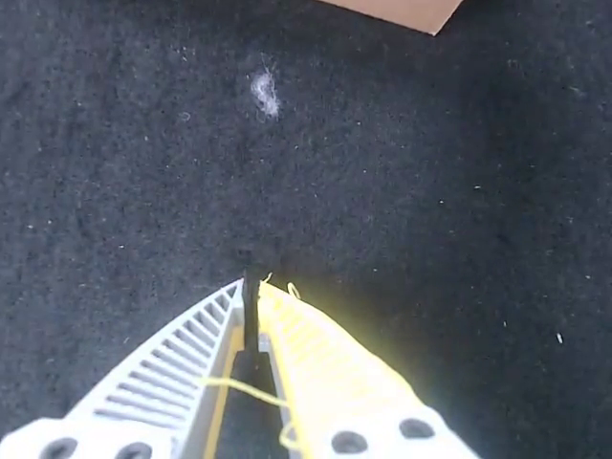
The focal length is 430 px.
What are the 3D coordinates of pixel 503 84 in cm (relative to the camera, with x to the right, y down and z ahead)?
(6.9, -4.6, 14.5)

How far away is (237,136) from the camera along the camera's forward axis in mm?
140

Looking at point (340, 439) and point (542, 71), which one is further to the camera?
point (542, 71)

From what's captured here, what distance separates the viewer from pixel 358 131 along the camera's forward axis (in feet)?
0.465

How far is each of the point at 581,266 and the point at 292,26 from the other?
122 mm

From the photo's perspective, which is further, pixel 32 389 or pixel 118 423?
pixel 32 389

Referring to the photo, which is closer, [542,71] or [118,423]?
[118,423]

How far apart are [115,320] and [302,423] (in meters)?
0.080

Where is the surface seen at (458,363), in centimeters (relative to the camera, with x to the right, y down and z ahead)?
(5.1, 4.4, 13.6)

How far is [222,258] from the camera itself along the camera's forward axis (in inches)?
5.37

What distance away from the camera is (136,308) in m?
0.134

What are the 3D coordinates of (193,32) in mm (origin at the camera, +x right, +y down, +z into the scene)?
(-33, -62, 143)

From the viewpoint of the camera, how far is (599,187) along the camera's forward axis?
5.60 inches

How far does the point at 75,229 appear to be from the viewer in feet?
0.445

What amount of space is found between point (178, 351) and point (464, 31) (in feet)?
0.439

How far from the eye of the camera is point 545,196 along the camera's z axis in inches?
5.57

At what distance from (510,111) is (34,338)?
0.167 m

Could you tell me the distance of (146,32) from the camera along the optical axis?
0.465ft

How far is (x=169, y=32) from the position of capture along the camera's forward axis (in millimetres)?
142

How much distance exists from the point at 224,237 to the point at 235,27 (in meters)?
0.069

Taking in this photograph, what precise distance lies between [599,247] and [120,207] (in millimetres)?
154
